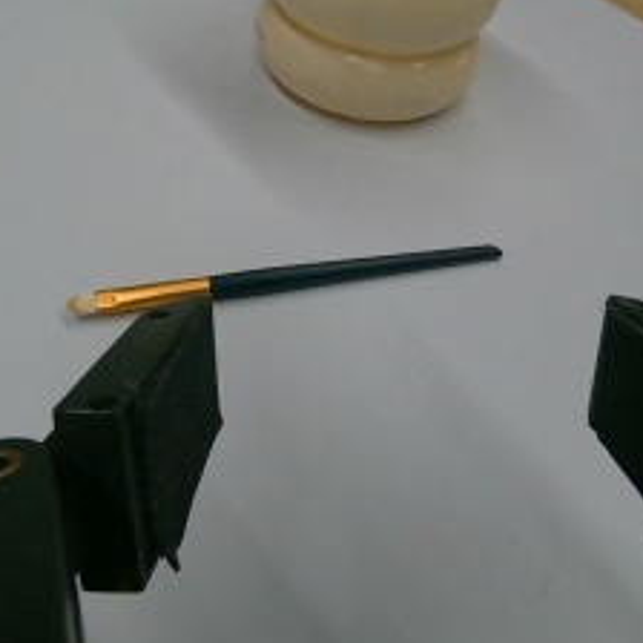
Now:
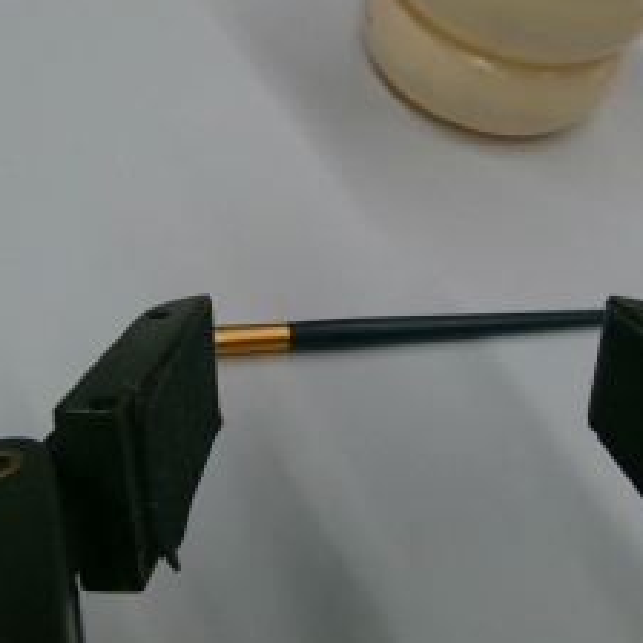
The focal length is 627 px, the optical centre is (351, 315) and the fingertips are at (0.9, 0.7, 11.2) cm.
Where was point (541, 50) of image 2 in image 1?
[403, 41]
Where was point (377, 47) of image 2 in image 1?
[270, 59]
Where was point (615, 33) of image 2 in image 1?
[467, 21]
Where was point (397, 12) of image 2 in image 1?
[281, 26]
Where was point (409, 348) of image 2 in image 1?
[319, 290]
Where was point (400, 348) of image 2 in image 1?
[311, 291]
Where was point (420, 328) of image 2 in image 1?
[329, 271]
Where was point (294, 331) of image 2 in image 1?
[213, 283]
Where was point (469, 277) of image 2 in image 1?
[369, 231]
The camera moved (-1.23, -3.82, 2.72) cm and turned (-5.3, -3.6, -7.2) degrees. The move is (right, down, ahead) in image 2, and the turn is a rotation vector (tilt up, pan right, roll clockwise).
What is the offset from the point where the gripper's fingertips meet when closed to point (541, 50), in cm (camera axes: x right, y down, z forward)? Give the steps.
In image 1: (403, 41)
Lens distortion: small
Without the rotation = (403, 41) rotated by (5.3, 3.6, 7.2) degrees = (486, -22)
Disparity in y = -22 - 50 = -72 px
Pixels from centre = -22 - 315 = -337 px
Depth = (focal length × move down - pixels from centre × move ahead) / disparity = (627 × (-3.82) - (-337) × 2.72) / (-72) = (-2395.14 - (-916.64)) / (-72) = -1478.5 / (-72) = 20.5 cm
Right of the camera = (x - centre x) × depth / focal length = (541 - 351) × 20.5 / 627 = 6.2 cm
Down from the camera = (y - centre y) × depth / focal length = (50 - 315) × 20.5 / 627 = -8.7 cm
Offset = (right, down, depth) - fingertips = (6.2, -8.7, 20.5) - (0.9, 0.7, 11.2) = (5.3, -9.4, 9.3) cm
Between the fingers? no
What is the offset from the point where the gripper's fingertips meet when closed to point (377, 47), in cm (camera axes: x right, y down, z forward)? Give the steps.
In image 1: (270, 59)
Lens distortion: small
Without the rotation = (270, 59) rotated by (5.3, 3.6, 7.2) degrees = (345, -16)
Disparity in y = -16 - 47 = -63 px
Pixels from centre = -16 - 315 = -331 px
Depth = (focal length × move down - pixels from centre × move ahead) / disparity = (627 × (-3.82) - (-331) × 2.72) / (-63) = (-2395.14 - (-900.32)) / (-63) = -1494.82 / (-63) = 23.7 cm
Right of the camera = (x - centre x) × depth / focal length = (377 - 351) × 23.7 / 627 = 1.0 cm
Down from the camera = (y - centre y) × depth / focal length = (47 - 315) × 23.7 / 627 = -10.1 cm
Offset = (right, down, depth) - fingertips = (1.0, -10.1, 23.7) - (0.9, 0.7, 11.2) = (0.1, -10.8, 12.5) cm
Between the fingers? no
